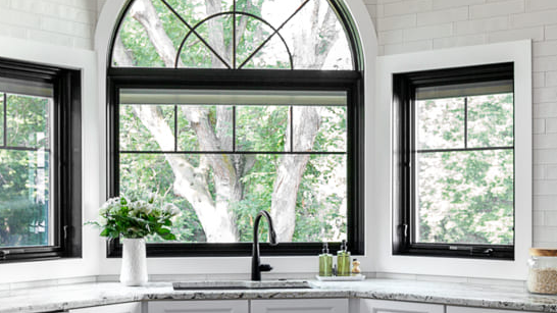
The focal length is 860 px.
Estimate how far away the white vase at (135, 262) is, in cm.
437.1
